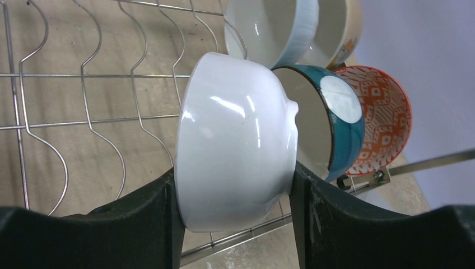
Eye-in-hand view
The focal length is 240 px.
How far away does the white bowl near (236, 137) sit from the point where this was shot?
From where the picture was taken, the white bowl near (236, 137) is about 10.1cm away.

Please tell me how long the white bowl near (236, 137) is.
The estimate for the length of the white bowl near (236, 137) is 8.4cm.

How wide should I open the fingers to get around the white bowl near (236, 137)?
The real width of the white bowl near (236, 137) is roughly 5.5cm.

